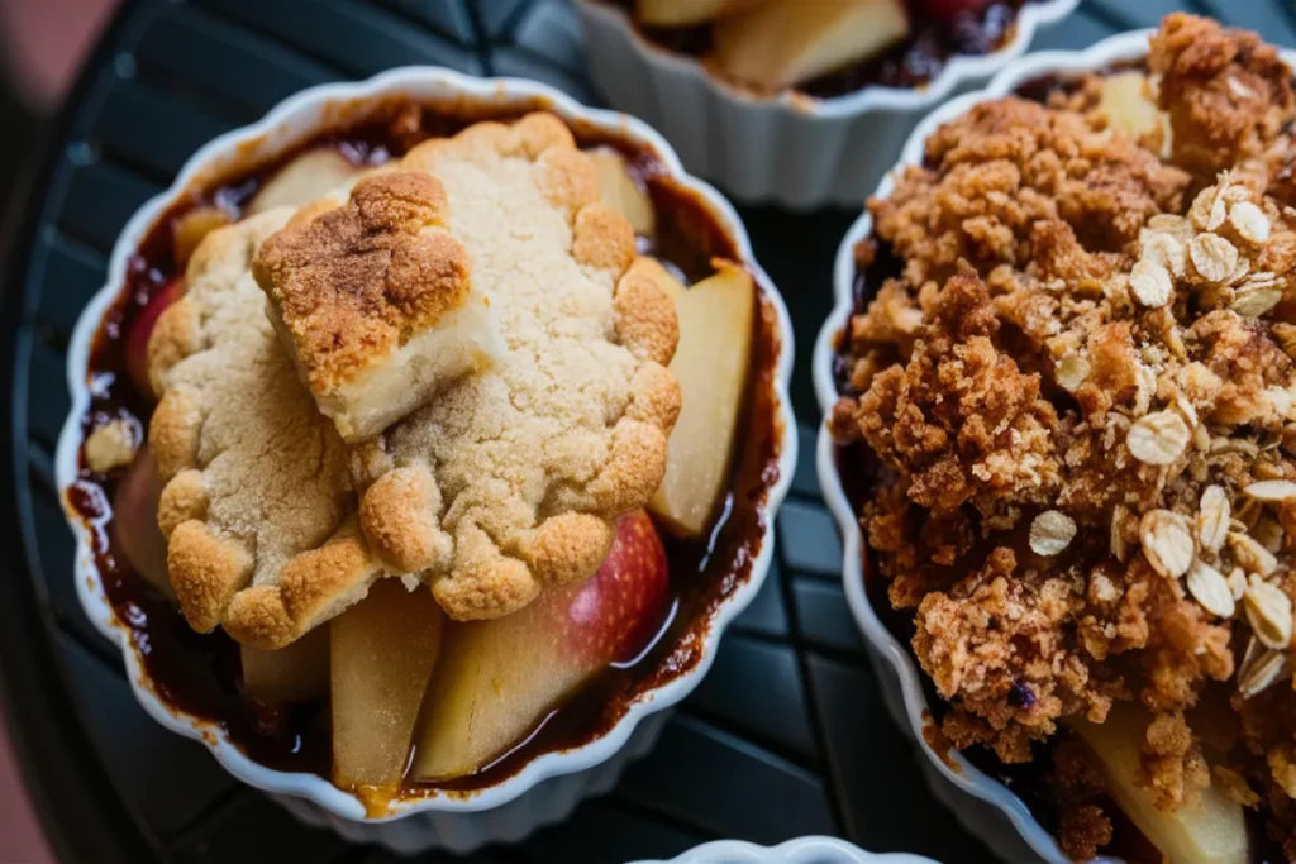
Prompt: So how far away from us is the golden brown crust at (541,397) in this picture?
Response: 26.1 cm

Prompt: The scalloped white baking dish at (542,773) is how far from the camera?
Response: 26.3 cm

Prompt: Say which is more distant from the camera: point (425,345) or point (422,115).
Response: point (422,115)

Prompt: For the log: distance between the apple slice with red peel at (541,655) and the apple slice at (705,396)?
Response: 4.3 cm

